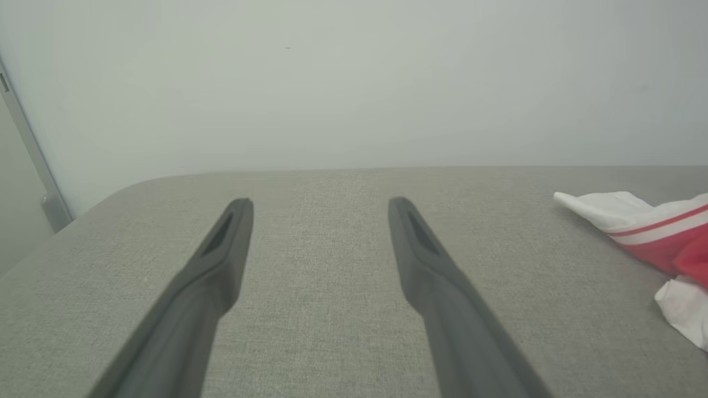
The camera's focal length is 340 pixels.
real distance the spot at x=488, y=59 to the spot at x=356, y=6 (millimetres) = 250
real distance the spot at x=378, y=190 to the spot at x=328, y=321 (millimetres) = 208
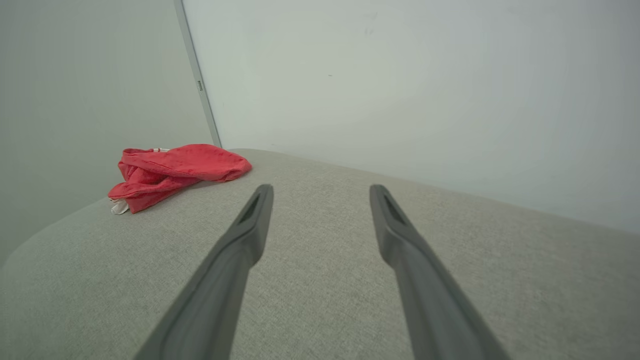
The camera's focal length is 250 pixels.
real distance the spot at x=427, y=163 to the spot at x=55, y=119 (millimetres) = 999
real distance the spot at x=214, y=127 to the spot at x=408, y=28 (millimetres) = 844
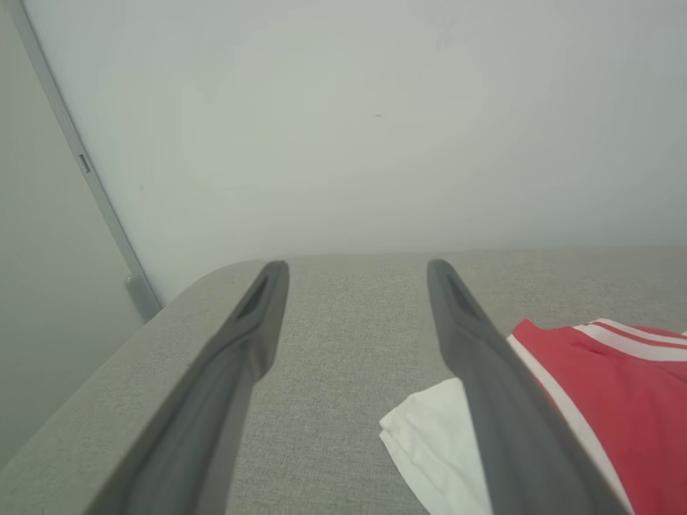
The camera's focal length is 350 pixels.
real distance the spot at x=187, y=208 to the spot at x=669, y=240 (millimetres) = 908
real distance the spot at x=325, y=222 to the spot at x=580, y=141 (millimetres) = 456
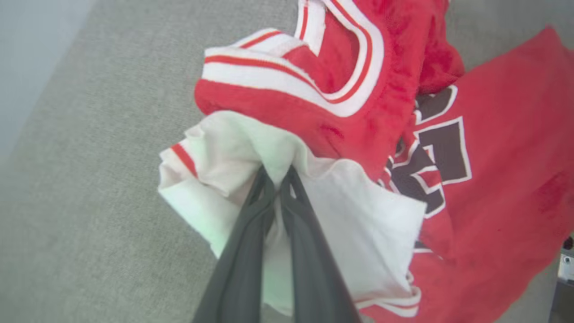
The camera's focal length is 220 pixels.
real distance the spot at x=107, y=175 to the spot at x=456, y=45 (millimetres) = 298
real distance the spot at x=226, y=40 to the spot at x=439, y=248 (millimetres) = 213
